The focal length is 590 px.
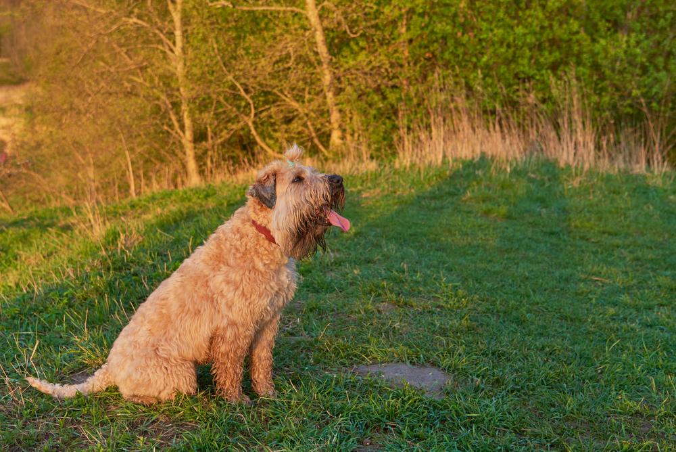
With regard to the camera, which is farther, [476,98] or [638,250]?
[476,98]

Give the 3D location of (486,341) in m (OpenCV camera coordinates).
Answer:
(1.33, 1.04, 5.29)

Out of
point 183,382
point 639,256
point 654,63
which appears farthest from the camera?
point 654,63

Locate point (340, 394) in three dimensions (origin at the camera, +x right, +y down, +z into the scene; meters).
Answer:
(0.02, 1.23, 4.28)

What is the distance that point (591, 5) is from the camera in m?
15.8

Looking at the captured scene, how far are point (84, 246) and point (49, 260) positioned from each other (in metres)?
0.51

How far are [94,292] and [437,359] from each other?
363 centimetres

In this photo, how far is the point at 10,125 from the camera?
17.4 meters

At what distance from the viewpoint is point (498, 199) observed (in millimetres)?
10391

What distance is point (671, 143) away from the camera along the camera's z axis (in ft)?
56.4

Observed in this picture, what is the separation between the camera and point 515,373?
473cm

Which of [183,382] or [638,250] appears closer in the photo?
[183,382]

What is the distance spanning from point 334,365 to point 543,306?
8.88 feet

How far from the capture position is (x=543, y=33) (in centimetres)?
1598

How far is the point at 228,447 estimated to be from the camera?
11.9 ft

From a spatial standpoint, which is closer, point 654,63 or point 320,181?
point 320,181

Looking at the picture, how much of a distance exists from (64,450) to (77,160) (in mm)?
14898

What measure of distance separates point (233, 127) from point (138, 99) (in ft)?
8.78

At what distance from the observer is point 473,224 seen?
9211 mm

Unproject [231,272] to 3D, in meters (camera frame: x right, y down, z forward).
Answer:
(-0.75, 0.32, 4.13)

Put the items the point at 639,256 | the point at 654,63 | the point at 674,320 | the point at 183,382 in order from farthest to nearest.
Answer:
the point at 654,63 > the point at 639,256 > the point at 674,320 > the point at 183,382

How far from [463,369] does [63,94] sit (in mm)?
15217

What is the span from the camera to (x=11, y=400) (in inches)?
170
